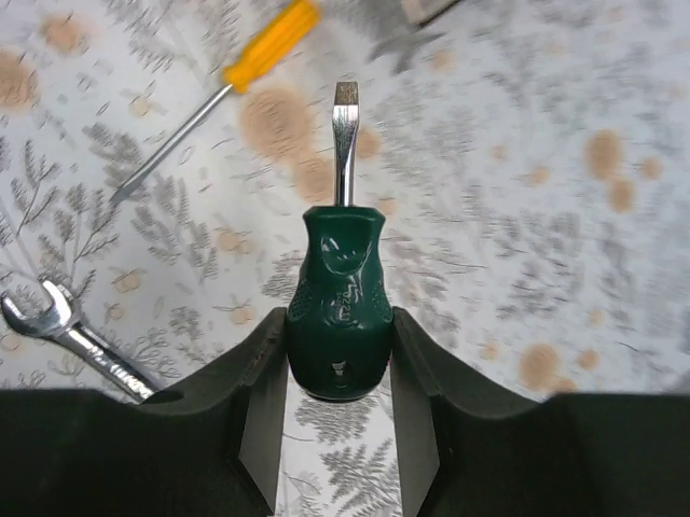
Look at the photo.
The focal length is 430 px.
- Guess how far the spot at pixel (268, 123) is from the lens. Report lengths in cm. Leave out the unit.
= 25.7
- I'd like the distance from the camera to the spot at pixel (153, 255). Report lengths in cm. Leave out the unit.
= 24.7
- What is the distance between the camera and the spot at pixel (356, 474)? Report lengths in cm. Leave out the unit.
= 30.9
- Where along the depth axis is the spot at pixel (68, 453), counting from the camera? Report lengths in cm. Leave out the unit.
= 3.3
